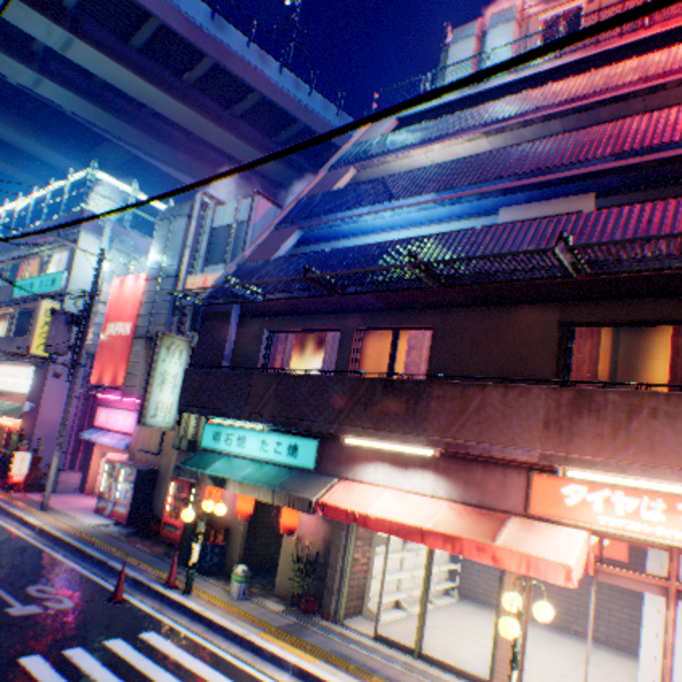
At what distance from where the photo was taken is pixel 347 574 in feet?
37.8

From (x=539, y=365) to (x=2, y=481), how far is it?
71.6 feet

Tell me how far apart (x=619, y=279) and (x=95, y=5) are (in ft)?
102

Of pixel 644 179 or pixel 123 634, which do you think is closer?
pixel 123 634

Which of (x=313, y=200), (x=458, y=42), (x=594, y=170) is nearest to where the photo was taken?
(x=594, y=170)

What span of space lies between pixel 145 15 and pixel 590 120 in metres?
24.9

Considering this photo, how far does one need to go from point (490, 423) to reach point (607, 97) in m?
9.68

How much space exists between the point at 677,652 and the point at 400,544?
20.0ft

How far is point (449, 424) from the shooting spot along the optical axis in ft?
30.3

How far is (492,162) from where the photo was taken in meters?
13.4

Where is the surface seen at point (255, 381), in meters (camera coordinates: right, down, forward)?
(-2.11, 1.02, 12.53)

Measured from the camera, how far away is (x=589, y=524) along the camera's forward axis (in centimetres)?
838

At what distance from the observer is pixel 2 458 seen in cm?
2155

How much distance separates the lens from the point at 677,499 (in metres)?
7.81

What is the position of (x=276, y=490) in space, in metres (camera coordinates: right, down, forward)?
(-1.50, 3.48, 11.63)

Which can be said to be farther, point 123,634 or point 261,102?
point 261,102

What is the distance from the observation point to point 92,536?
50.3ft

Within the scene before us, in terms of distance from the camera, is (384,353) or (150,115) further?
(150,115)

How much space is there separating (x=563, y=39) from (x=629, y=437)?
6.97 metres

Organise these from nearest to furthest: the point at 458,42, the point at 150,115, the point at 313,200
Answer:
the point at 313,200, the point at 458,42, the point at 150,115

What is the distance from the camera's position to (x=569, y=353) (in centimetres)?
997

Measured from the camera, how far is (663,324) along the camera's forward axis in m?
8.98

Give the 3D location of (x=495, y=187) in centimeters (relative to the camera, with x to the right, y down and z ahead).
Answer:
(357, -351, 1239)
